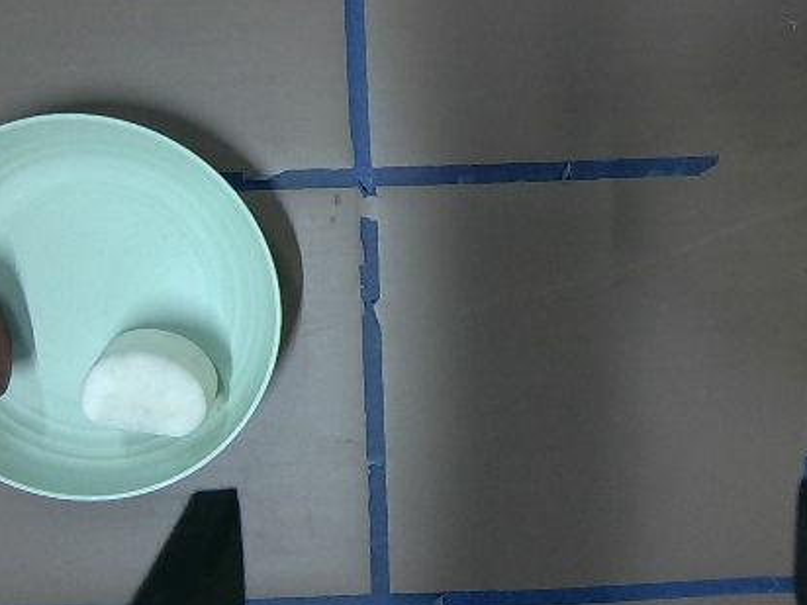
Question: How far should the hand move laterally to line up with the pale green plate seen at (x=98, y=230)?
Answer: Left by 193 mm

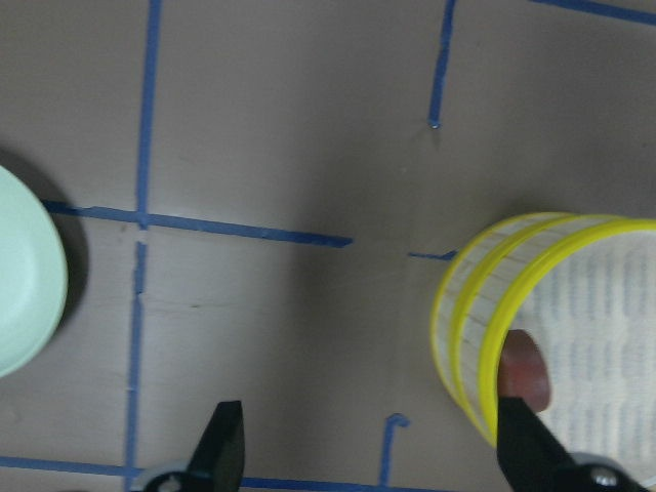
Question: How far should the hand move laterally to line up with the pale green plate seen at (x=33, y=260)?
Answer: Left by 270 mm

